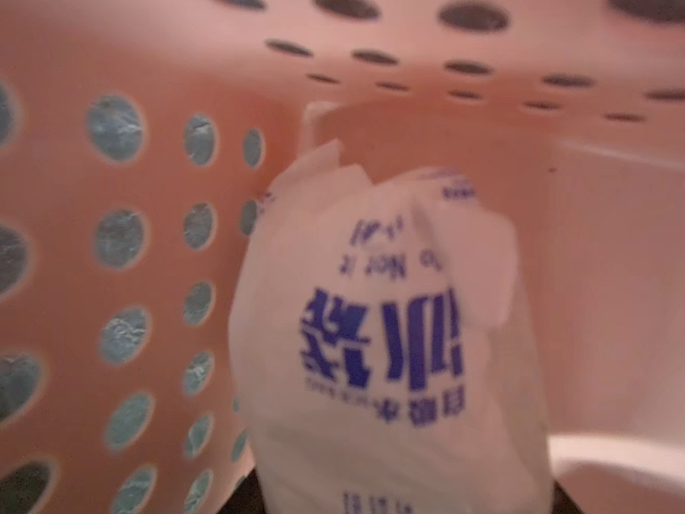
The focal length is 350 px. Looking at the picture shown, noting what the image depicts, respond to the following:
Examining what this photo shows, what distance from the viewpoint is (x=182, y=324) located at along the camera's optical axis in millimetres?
77

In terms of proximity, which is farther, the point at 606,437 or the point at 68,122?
the point at 606,437

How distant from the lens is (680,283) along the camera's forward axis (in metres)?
0.075

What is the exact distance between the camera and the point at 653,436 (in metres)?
0.083

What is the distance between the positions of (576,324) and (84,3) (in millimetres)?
111

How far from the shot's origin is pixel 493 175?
0.280ft

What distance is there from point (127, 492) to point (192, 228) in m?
0.049

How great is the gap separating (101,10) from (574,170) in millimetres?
92

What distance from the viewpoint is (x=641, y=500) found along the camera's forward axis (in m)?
0.088

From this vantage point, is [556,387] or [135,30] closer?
[135,30]

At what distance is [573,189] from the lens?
79 millimetres

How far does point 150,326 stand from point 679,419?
12.8 centimetres

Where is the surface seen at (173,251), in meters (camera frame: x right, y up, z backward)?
(-0.031, 0.001, -0.071)

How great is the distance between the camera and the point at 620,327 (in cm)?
8.1

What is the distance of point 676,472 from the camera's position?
8.3 cm

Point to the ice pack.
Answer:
[385,339]

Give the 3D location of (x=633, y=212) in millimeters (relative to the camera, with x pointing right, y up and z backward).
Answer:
(70, 10, -75)
